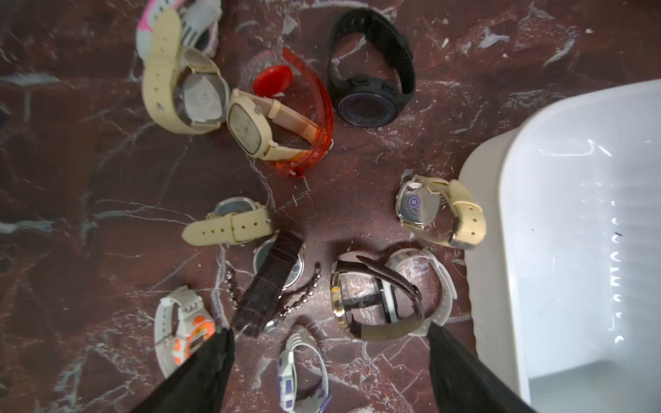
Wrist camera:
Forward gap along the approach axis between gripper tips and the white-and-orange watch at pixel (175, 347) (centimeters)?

4.0 centimetres

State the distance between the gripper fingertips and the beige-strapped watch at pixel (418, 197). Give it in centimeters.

13.0 centimetres

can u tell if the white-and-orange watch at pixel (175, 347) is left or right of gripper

Left

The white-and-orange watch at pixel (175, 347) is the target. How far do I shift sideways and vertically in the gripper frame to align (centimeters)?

Left: 10.8 centimetres and down: 6.8 centimetres

